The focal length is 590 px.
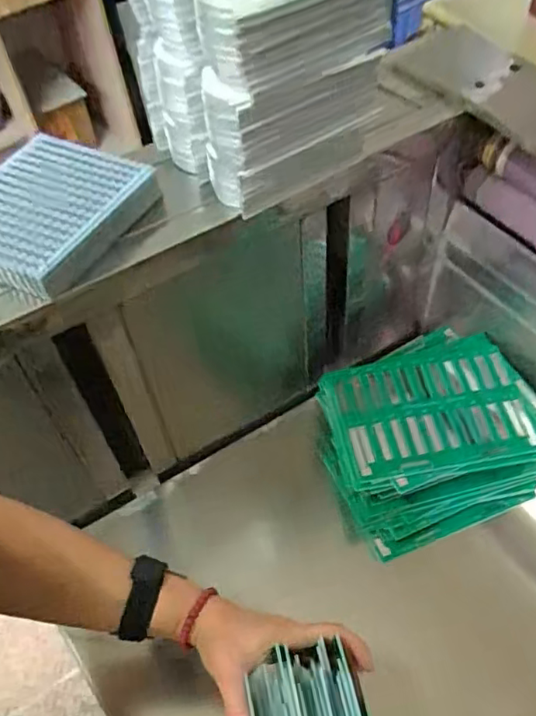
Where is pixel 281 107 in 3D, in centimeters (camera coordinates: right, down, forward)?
(1.3, -16.9, 49.6)

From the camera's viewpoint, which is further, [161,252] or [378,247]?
[378,247]

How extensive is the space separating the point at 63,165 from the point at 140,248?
0.334 ft

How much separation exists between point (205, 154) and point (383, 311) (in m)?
0.334

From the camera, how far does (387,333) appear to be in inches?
33.41

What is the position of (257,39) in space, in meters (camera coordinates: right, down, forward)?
(-0.003, -0.194, 0.459)

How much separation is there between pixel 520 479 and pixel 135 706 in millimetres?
567

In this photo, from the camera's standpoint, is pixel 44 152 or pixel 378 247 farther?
pixel 378 247

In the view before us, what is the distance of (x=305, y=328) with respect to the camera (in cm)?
75.9

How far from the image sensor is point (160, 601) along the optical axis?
43.0 cm

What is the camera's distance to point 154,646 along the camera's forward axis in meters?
0.730

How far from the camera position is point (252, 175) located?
51.9 cm

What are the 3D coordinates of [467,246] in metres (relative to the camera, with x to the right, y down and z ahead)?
(0.241, -0.118, 0.744)

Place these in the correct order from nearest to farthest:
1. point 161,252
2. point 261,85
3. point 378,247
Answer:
point 261,85 → point 161,252 → point 378,247

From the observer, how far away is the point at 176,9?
502mm

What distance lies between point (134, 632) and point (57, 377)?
23.2 cm

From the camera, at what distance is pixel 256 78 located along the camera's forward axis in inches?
18.60

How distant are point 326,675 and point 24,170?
48.1cm

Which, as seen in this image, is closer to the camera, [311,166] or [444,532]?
[311,166]

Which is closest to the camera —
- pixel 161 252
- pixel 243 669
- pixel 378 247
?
pixel 243 669

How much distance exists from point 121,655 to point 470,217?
69.5cm

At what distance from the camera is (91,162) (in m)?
0.565

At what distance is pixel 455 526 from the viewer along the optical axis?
0.636m
